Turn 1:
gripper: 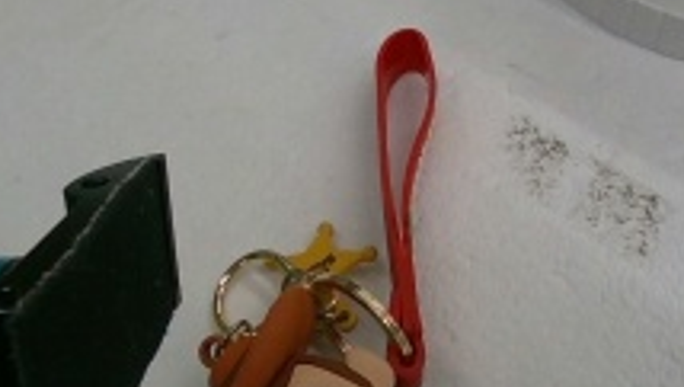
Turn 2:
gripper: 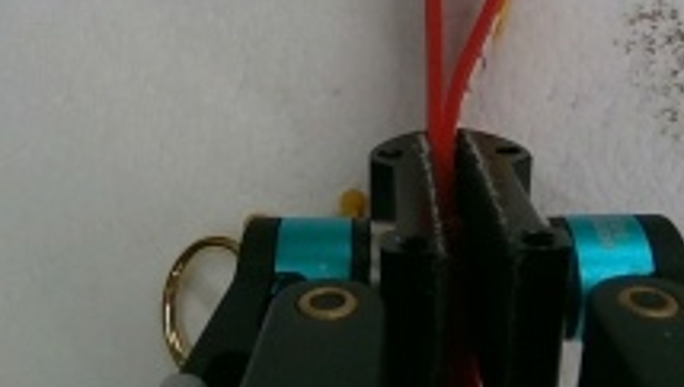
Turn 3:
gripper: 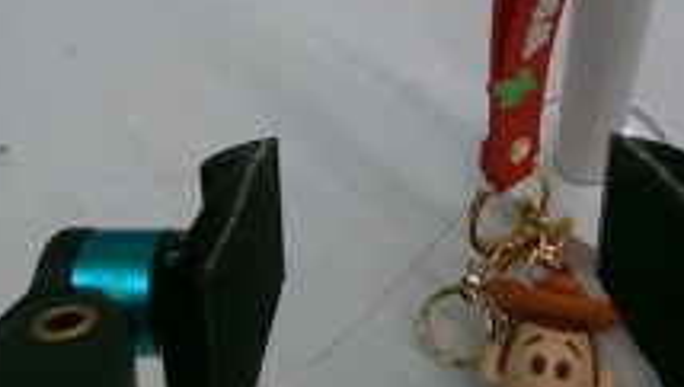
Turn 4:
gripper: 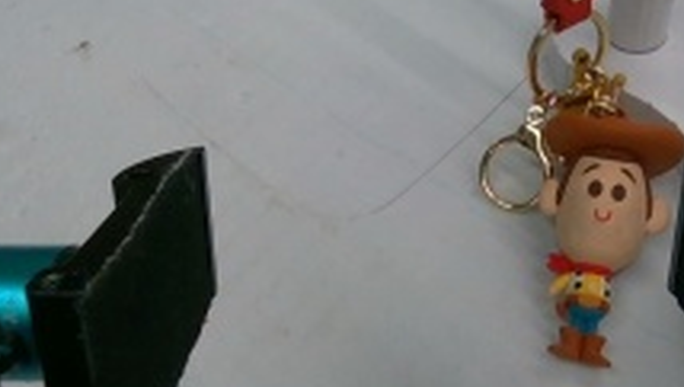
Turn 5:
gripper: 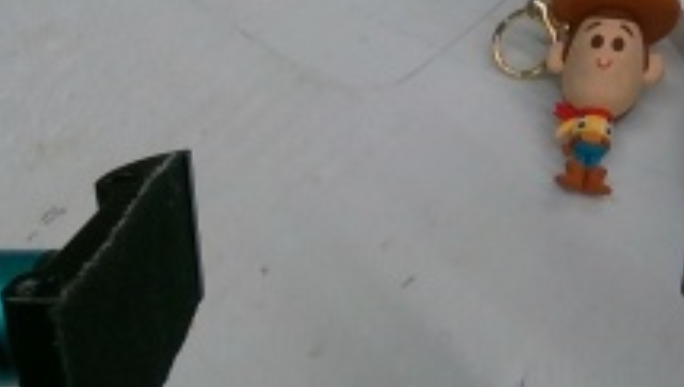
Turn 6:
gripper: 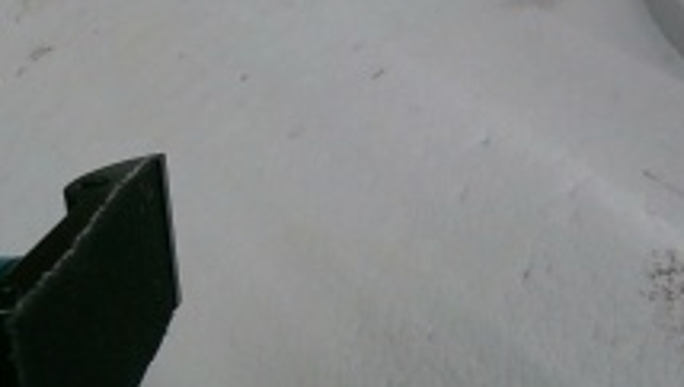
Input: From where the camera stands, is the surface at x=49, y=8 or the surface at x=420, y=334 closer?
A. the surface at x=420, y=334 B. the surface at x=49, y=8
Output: A
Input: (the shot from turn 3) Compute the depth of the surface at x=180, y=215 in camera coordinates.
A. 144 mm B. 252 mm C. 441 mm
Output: B
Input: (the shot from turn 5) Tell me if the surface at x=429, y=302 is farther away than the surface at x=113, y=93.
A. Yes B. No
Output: B
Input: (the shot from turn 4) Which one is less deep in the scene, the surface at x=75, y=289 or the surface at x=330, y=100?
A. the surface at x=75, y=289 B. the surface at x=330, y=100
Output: A
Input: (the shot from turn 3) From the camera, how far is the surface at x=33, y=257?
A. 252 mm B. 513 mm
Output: A
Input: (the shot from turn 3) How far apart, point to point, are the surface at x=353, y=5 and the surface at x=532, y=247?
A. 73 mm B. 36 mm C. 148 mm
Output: C
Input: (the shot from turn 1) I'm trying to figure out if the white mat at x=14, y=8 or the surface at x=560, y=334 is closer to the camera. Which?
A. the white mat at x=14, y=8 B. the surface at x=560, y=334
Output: B
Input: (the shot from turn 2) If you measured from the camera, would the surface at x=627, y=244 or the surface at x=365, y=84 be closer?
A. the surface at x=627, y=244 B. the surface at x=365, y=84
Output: A
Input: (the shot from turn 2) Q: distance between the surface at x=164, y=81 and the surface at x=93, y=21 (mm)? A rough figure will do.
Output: 19 mm
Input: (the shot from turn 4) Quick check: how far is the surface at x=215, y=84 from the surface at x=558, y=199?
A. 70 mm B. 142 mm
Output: B
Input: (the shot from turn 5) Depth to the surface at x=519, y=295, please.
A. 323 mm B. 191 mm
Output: B
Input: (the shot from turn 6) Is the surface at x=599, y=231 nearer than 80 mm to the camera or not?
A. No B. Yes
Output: A
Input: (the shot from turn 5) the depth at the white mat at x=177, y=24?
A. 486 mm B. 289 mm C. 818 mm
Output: B
